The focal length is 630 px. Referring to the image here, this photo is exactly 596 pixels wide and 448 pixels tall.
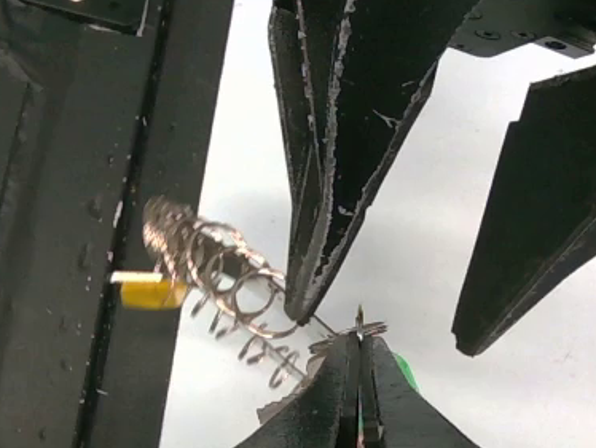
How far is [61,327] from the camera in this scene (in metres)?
0.342

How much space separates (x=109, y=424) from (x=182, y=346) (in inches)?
2.20

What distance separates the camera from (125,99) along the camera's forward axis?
37.9cm

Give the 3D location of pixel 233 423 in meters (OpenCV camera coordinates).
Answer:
(-0.036, 0.112, 0.348)

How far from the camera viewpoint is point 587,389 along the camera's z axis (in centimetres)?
39.8

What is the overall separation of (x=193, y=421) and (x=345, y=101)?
272mm

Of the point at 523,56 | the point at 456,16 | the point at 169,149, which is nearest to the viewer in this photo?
the point at 456,16

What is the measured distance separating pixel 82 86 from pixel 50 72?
0.018 metres

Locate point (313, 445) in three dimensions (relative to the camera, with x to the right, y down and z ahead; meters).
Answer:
(0.002, 0.029, 0.081)

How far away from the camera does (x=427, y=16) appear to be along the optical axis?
99mm

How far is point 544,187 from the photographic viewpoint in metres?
0.146

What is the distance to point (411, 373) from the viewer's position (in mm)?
375

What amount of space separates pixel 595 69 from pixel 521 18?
0.067 ft

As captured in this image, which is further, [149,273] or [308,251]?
[149,273]

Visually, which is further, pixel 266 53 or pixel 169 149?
pixel 266 53

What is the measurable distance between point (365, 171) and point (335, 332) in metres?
0.254

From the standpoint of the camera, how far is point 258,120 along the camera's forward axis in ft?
1.301

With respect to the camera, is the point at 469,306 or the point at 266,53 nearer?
the point at 469,306

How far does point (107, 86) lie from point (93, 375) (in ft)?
0.537

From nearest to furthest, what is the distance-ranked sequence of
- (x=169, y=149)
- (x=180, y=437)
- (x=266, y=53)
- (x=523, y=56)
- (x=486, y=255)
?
(x=486, y=255), (x=180, y=437), (x=169, y=149), (x=266, y=53), (x=523, y=56)

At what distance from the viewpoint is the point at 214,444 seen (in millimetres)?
343

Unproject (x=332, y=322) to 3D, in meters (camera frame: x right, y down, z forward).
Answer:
(0.021, 0.060, 0.374)

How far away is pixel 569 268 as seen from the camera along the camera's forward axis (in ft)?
0.455
